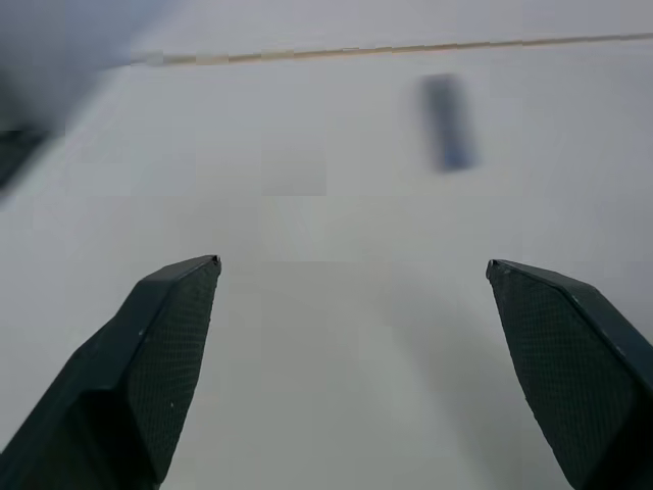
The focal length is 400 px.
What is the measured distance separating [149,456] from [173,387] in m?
0.012

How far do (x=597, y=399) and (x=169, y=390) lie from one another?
0.233 feet

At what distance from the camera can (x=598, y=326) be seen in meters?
0.065

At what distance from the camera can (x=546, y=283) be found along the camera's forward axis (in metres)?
0.078

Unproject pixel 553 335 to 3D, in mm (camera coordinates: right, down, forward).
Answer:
(42, 17, 74)

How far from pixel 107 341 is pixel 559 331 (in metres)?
0.077

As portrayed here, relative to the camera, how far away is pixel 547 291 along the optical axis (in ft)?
0.252

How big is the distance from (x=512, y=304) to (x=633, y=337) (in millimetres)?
29

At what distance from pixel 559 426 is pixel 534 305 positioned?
23mm

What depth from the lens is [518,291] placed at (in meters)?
0.089

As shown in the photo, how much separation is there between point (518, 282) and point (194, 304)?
2.79 inches

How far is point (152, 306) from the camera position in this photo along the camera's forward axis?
2.66 inches

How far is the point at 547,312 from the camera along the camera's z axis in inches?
3.01

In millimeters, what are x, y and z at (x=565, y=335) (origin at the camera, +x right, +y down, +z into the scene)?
(42, 16, 71)

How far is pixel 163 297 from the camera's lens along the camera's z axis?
0.229 feet

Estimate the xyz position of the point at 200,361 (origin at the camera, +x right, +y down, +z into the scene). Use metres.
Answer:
(-0.028, 0.026, 0.089)

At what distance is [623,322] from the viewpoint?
0.216ft

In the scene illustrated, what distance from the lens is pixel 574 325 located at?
6.8 cm
